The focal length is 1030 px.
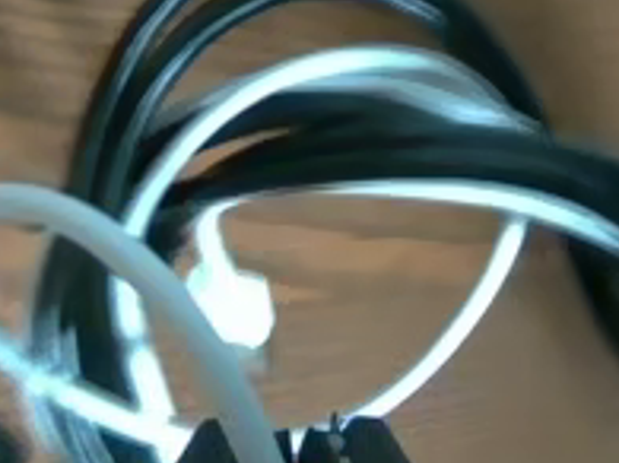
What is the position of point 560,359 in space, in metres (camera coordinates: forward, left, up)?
(0.455, -0.108, -0.054)

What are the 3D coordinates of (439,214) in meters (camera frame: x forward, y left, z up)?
(0.403, -0.050, 0.008)

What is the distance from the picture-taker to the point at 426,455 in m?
0.403

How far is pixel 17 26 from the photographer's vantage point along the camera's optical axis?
0.935ft

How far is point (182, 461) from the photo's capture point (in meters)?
0.085

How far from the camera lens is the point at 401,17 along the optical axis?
1.097ft

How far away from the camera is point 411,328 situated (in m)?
0.395

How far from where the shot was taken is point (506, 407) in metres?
0.433

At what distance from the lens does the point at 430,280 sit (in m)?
0.400

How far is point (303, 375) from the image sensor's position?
36.0cm

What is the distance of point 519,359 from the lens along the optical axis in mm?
437
